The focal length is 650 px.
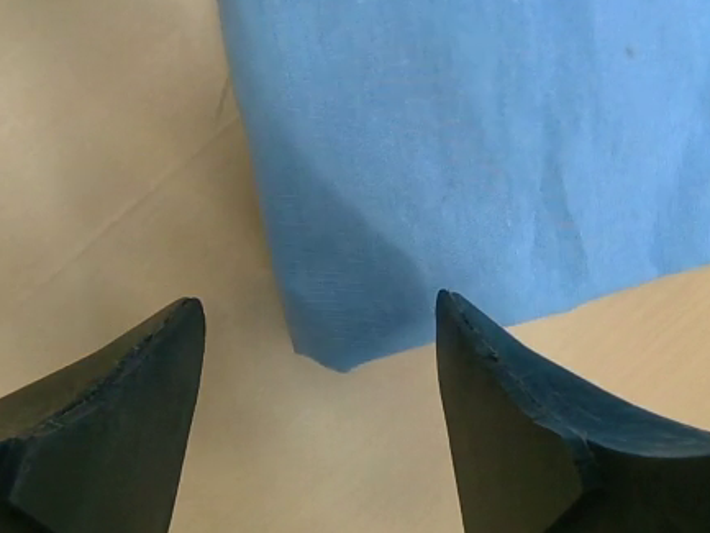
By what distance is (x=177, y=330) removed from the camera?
126 millimetres

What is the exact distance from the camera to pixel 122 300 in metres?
0.17

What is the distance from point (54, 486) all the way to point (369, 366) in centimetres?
12.4

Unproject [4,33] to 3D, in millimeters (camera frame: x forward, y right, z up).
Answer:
(144, -81, 54)

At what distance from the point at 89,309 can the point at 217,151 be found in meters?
0.05

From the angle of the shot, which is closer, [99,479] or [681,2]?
[99,479]

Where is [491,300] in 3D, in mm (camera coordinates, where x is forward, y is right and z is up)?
(176, 36, -9)

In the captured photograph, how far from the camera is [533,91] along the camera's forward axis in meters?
0.16

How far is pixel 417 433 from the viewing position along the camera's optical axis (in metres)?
0.20

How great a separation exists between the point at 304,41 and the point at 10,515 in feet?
0.37

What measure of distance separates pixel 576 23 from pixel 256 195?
0.09 metres

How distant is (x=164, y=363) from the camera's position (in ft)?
0.38

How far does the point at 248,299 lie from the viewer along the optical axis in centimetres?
17.6

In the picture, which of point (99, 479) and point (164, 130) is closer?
point (99, 479)

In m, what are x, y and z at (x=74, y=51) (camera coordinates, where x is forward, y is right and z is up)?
(0.148, -0.066, 0.051)

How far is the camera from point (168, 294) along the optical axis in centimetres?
17.1

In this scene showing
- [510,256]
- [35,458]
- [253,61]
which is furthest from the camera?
[510,256]

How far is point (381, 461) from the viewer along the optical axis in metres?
0.20

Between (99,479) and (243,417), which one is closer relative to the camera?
(99,479)

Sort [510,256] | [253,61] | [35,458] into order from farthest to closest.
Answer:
[510,256], [253,61], [35,458]

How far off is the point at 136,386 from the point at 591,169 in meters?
0.12

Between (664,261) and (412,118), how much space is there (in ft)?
0.28

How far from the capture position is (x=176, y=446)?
0.414 ft
